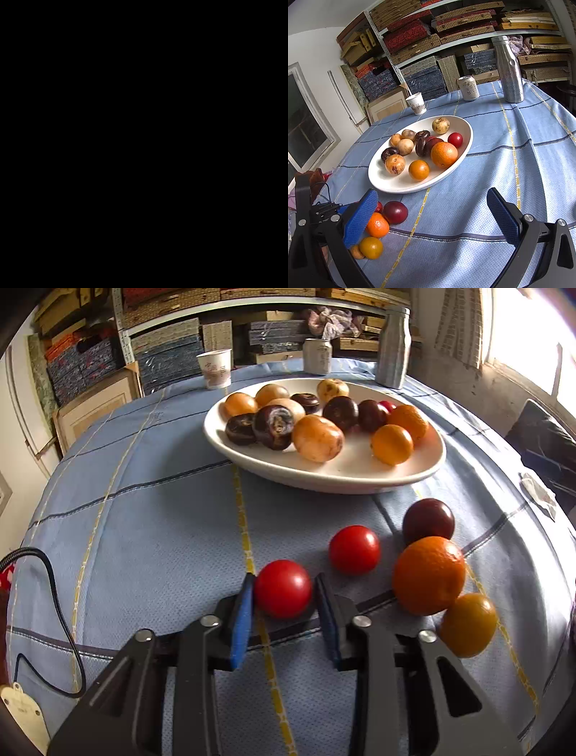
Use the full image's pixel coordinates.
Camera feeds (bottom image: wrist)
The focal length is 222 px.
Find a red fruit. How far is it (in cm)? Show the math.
Pixel: (282, 589)
Opposite edges: (254, 589), (312, 589)
Apparent size = 312 - 254 = 58 px
Real size: about 2.9 cm
Distance from the camera = focal length * real size / apparent size = 222 * 2.9 / 58 = 11.1 cm
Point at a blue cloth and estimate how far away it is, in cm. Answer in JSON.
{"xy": [150, 519], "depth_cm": 16.6}
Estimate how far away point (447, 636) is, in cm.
8.8
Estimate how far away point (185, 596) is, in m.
0.126
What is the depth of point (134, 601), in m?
0.121
